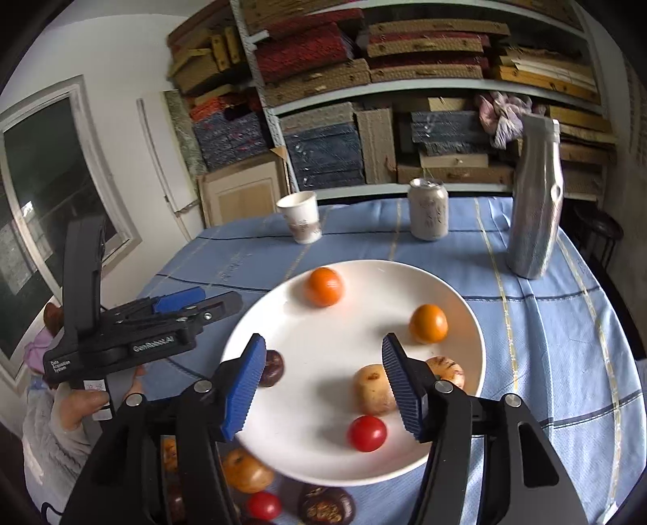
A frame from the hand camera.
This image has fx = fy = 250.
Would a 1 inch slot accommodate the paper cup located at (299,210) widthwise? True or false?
false
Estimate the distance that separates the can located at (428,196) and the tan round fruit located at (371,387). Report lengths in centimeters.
28.3 centimeters
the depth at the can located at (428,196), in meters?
0.334 meters
